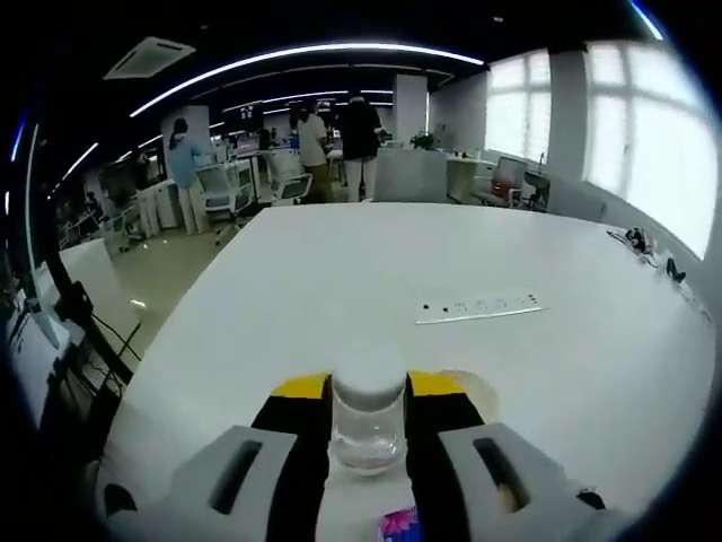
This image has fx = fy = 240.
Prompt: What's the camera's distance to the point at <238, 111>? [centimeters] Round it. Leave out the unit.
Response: 235

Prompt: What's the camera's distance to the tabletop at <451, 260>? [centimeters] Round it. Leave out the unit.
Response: 51

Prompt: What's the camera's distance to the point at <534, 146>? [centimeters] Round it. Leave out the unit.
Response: 235

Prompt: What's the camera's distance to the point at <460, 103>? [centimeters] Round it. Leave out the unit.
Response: 394

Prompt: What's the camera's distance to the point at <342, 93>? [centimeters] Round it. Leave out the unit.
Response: 456

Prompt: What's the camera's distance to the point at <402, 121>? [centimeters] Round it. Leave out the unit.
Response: 479

